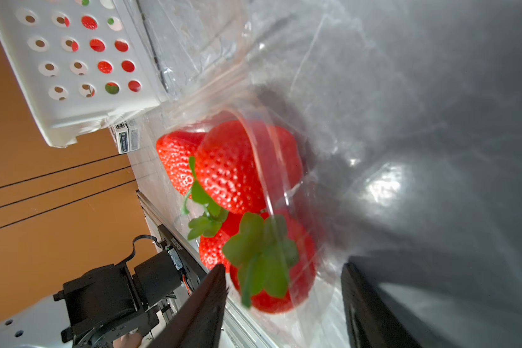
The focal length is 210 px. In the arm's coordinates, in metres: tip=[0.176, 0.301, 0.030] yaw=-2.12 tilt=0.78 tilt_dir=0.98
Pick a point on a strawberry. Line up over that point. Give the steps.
Strawberry: at (226, 168)
Where the gripper would land: (286, 275)
Error right in the image ≈ -0.022 m
Error up in the image ≈ 0.046 m
Image right, in the arm's axes = (cos(yaw), sin(yaw)) = (cos(-2.12), sin(-2.12)) = (-0.522, -0.853)
Image up, in the arm's axes = (-sin(yaw), cos(yaw)) = (0.853, -0.522)
Move = error right · image right + error up · image up = -0.022 · (-0.522, -0.853) + 0.046 · (0.853, -0.522) = (0.051, -0.005) m
Target = tip + move = (0.176, 0.301) + (0.051, -0.005) = (0.227, 0.296) m
Distance to move = √(0.051² + (-0.005)²) = 0.051 m
Lined up to begin with (within 0.02 m)? 0.051 ≥ 0.02, so no
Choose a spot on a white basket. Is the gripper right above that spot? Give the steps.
White basket: at (41, 21)
Where the gripper would land: (286, 275)
Error right in the image ≈ -0.181 m
Error up in the image ≈ 0.101 m
Image right, in the arm's axes = (cos(yaw), sin(yaw)) = (cos(-2.12), sin(-2.12)) = (-0.522, -0.853)
Image up, in the arm's axes = (-sin(yaw), cos(yaw)) = (0.853, -0.522)
Move = error right · image right + error up · image up = -0.181 · (-0.522, -0.853) + 0.101 · (0.853, -0.522) = (0.181, 0.102) m
Target = tip + move = (0.176, 0.301) + (0.181, 0.102) = (0.357, 0.403) m
Distance to move = √(0.181² + 0.102²) = 0.208 m
Lined up (within 0.02 m)? 0.208 ≥ 0.02, so no
